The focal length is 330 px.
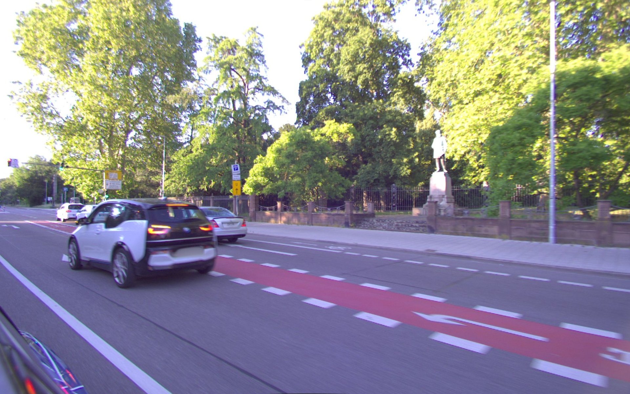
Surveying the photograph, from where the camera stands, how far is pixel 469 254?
378 inches

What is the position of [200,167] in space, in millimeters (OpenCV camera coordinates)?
(-9475, -2347, 28402)

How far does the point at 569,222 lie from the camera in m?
11.6

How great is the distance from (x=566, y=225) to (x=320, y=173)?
484 inches

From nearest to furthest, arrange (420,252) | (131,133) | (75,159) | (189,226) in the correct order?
(189,226) < (420,252) < (131,133) < (75,159)

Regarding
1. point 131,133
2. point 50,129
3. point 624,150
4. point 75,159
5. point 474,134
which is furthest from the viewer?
point 75,159

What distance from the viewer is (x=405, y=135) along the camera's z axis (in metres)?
38.4

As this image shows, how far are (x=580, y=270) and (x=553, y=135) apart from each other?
24.0ft

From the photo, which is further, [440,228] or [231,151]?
[231,151]

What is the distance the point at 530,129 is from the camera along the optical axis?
1206 cm

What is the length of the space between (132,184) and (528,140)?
4244 centimetres

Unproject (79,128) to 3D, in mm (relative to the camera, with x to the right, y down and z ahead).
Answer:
(-24216, -6875, 34382)

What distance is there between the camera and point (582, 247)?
415 inches

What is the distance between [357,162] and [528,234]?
36548 millimetres

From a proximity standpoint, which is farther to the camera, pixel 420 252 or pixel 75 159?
pixel 75 159

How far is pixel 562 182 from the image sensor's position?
14090 mm

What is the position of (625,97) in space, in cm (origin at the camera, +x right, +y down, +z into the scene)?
(1058, -320, 1098)

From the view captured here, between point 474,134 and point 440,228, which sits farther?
point 474,134

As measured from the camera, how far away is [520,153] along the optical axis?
12115 mm

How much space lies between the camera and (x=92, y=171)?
38659 mm

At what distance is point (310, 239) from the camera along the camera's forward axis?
1399cm

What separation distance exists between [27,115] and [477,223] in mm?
40508

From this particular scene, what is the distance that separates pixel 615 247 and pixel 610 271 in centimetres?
438
